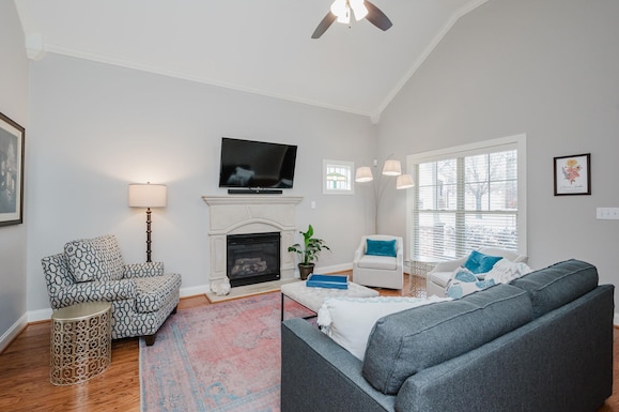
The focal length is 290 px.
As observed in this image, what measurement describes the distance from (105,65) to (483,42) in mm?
5031

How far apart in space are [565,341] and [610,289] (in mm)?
794

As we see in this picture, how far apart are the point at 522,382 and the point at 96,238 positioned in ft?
12.3

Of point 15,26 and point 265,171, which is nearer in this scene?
point 15,26

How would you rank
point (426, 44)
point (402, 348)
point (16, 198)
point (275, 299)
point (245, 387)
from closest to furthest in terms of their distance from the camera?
1. point (402, 348)
2. point (245, 387)
3. point (16, 198)
4. point (275, 299)
5. point (426, 44)

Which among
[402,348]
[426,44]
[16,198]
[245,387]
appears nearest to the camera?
[402,348]

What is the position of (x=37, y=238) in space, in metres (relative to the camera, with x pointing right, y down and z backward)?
(-3.03, 0.36, -3.16)

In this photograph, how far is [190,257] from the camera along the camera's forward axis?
13.2ft

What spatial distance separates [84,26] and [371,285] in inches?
189

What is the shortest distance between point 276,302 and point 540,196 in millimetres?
3575

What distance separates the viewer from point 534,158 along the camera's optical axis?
3761mm

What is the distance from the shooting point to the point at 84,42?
10.9 feet

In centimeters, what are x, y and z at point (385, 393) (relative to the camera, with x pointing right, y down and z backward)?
(26, 64, -99)

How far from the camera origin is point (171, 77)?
3926 millimetres

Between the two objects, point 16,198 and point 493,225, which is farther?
point 493,225

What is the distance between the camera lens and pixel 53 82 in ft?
10.7

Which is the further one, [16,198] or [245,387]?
[16,198]

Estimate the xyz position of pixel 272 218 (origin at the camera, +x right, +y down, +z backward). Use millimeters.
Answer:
(-605, 209, -4649)

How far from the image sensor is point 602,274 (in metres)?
3.22

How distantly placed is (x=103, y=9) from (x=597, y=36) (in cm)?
532

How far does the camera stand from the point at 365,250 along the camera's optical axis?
480 cm

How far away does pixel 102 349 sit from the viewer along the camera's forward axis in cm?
222

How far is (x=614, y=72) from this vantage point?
3.16 m
